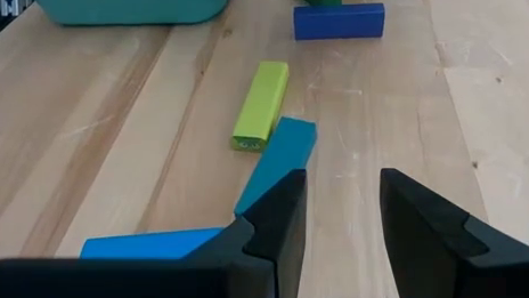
Switching this landscape shot to portrait by rotating it 90 degrees to the right, is the blue brick seen at (x=344, y=21) below or above the yellow-green bar?
=> below
A speaker who always confuses left and right asks for 'the right one' of the yellow-green bar and the blue brick seen at (x=344, y=21) in this picture. Which do they actually want, the blue brick seen at (x=344, y=21) or the yellow-green bar?
=> the yellow-green bar
